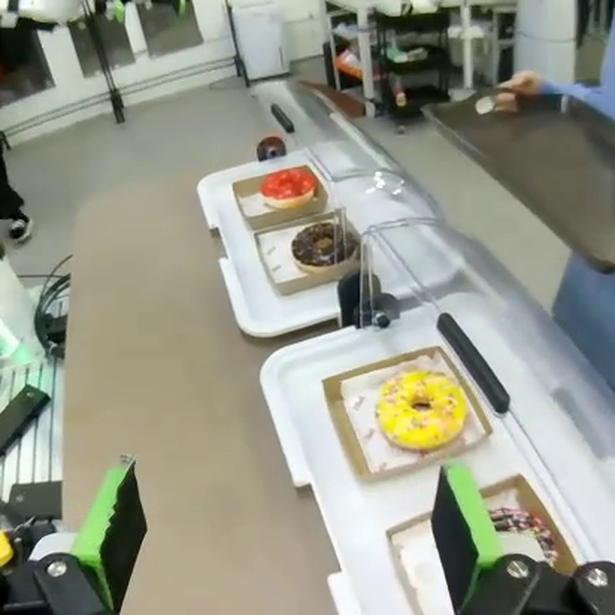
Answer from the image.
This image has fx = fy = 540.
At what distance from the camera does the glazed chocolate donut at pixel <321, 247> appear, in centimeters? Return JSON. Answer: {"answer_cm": 76}
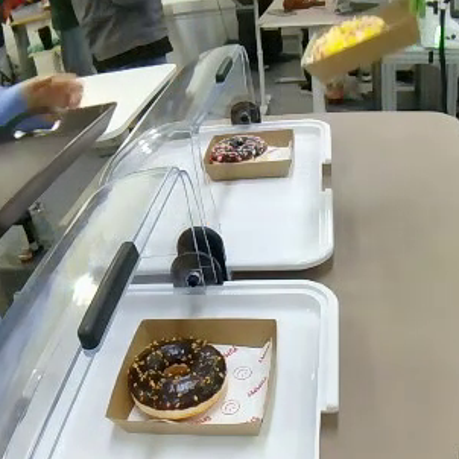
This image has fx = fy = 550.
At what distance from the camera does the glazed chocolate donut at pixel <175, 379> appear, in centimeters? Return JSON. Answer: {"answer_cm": 50}
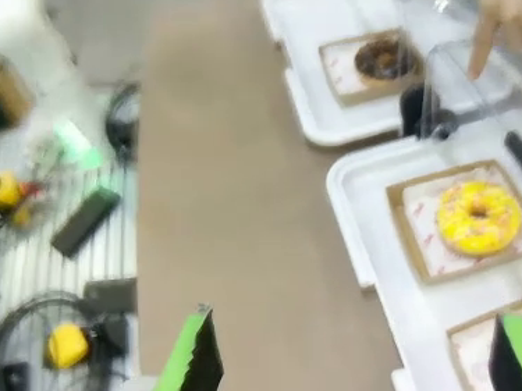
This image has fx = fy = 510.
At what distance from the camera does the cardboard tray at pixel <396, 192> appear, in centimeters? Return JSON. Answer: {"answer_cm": 58}
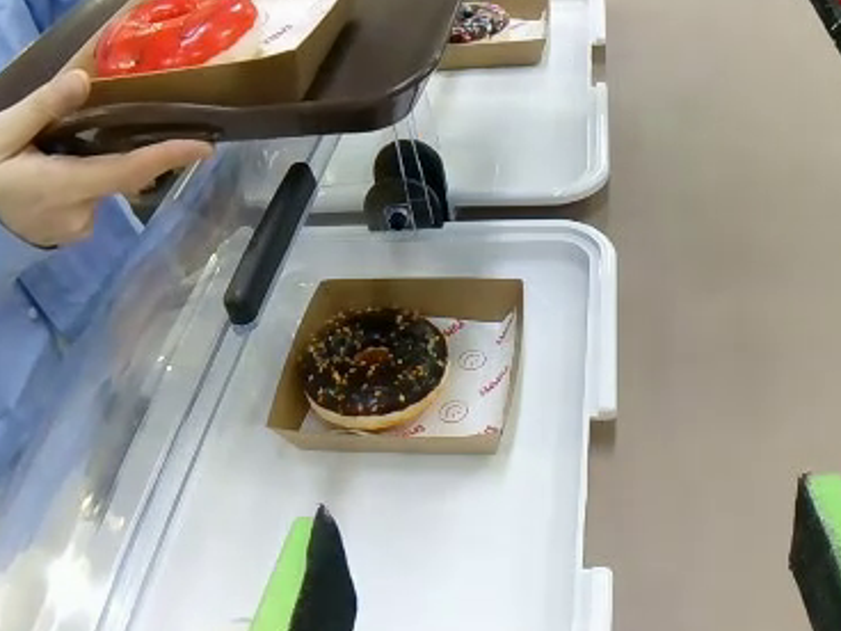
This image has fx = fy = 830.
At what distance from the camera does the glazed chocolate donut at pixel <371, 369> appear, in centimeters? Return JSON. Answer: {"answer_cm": 50}
